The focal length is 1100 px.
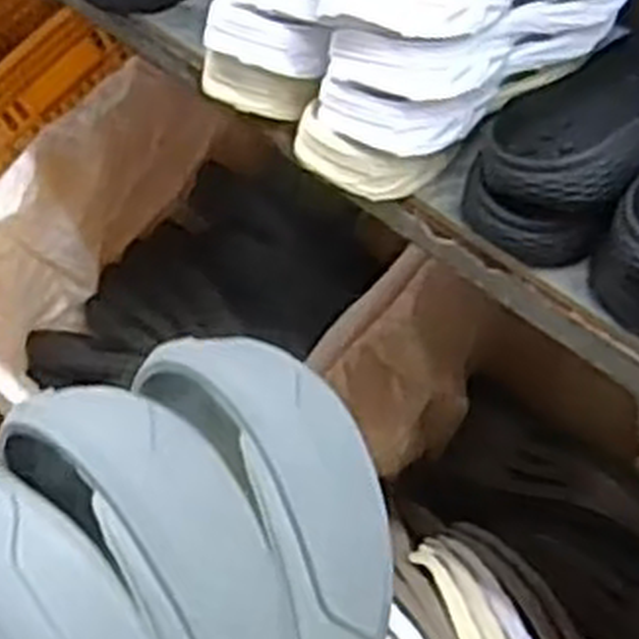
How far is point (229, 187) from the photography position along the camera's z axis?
1.426 meters

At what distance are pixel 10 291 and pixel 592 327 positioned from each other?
2.986 ft

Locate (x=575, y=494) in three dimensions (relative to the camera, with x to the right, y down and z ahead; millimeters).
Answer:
(297, 203, 1273)

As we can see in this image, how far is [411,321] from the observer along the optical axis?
111.4 cm

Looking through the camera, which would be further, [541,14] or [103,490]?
[541,14]

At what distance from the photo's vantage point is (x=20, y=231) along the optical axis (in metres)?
1.327

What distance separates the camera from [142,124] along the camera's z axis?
1379 millimetres

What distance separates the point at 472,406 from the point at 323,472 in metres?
1.046

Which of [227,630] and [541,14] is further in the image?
[541,14]

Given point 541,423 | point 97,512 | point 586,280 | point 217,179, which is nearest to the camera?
point 97,512

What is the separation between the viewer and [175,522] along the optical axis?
0.266 m

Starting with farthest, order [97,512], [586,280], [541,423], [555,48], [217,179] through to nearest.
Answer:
[217,179] → [541,423] → [555,48] → [586,280] → [97,512]

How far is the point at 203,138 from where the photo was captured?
4.918 feet

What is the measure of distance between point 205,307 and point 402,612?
439 millimetres

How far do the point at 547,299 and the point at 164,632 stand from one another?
1.410 feet

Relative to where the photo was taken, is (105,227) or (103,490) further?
(105,227)

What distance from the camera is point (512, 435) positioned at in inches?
51.00

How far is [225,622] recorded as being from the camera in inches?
10.64

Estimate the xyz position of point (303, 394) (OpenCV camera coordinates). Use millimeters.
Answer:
(-4, 19, 290)

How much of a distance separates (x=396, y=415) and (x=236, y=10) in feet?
1.826

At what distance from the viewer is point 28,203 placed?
4.293 ft

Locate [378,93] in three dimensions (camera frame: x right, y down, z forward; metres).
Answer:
(0.034, -0.130, 0.625)

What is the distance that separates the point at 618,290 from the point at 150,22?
406 mm
